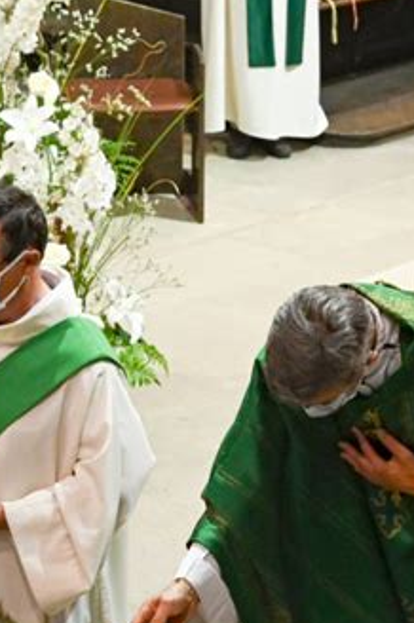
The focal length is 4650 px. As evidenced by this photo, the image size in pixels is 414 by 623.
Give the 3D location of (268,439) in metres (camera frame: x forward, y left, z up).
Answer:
(8.36, -0.11, -0.23)

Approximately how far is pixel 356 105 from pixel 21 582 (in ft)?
40.8

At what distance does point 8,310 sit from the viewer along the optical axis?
8.81 metres

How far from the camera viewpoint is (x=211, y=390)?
14.7m

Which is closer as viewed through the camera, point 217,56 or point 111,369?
point 111,369

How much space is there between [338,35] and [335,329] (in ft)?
46.3

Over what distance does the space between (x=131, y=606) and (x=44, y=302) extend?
309cm

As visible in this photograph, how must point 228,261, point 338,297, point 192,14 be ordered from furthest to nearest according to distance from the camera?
point 192,14 > point 228,261 > point 338,297

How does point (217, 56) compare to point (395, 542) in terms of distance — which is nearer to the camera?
point (395, 542)

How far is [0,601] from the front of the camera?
8955 millimetres

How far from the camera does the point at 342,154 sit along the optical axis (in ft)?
65.9

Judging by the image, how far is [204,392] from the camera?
48.2ft

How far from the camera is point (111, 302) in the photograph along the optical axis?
1241 cm

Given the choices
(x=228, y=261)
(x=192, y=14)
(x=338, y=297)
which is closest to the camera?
(x=338, y=297)

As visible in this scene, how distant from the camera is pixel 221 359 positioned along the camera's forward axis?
50.0 ft

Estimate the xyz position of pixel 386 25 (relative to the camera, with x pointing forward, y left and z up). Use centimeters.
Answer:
(2236, -86, 137)

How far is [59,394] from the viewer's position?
8.83 metres

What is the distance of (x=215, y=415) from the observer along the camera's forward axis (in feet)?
47.1

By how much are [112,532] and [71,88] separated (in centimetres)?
900

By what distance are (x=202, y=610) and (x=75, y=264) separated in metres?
3.92

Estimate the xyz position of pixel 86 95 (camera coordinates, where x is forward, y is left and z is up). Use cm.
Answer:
(1288, 33, 60)

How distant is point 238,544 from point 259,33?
1150 cm
